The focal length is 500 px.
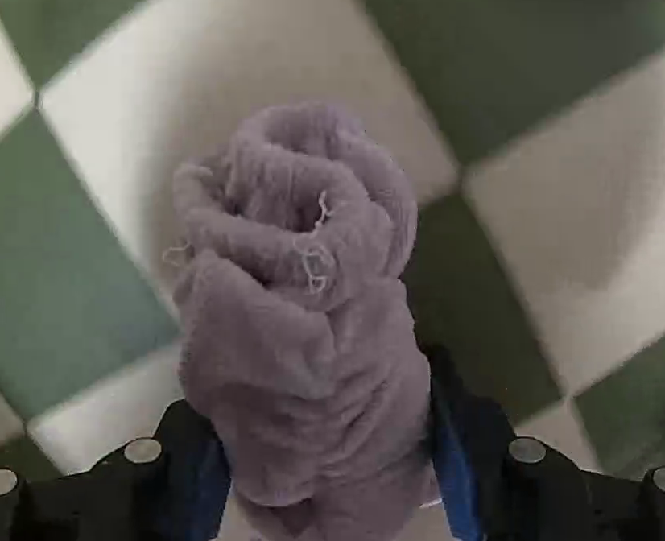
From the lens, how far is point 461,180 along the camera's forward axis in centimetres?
10.7

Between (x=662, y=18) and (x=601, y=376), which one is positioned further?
(x=601, y=376)

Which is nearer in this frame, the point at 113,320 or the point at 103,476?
the point at 103,476

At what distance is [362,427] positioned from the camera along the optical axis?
9.4 cm

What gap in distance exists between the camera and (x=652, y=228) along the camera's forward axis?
109 millimetres

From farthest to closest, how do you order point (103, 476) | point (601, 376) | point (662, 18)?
point (601, 376) → point (662, 18) → point (103, 476)

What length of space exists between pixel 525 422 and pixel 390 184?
8.1cm

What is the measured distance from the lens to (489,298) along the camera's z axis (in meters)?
0.12

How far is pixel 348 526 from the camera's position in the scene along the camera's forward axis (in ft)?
0.34

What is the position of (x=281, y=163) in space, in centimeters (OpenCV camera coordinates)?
(-1.0, -2.0, 9.1)

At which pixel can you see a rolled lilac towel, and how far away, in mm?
[299,324], 85 mm

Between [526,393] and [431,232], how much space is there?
2.14 inches

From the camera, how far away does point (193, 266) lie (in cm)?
8.5

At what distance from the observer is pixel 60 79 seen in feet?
0.33

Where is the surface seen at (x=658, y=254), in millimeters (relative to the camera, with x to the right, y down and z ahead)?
(87, -2, 112)

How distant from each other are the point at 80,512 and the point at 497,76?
0.12 meters

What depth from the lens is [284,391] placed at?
0.09 meters

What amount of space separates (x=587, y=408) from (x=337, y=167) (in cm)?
10.1
